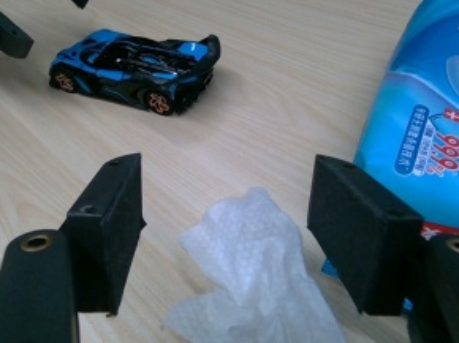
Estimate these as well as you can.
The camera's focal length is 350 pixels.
Estimate the actual length of the car at pixel (149, 75). Answer in a sentence. -> It measures roughly 13.0 cm.
In three-dimensional space, how far apart are the car at pixel (149, 75) and the white tissue at pixel (263, 305)? Tell me briefly. -> Somewhere around 17.3 cm.
In this image, which is closer: the white tissue at pixel (263, 305) or the car at pixel (149, 75)? Answer in a sentence. -> The white tissue is closer to the camera.
